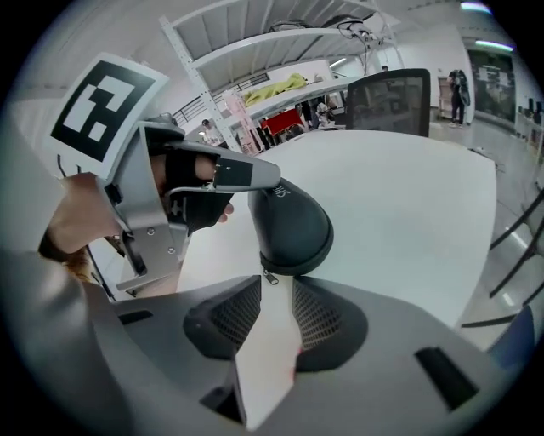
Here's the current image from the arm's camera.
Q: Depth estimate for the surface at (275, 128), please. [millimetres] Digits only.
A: 2767
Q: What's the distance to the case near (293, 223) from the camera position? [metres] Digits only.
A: 0.109
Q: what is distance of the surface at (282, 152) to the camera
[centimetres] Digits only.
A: 52.7
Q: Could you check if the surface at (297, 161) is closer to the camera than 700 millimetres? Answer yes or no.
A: Yes.
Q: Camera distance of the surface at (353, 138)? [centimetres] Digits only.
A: 32.5
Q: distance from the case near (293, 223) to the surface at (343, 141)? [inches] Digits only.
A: 14.6
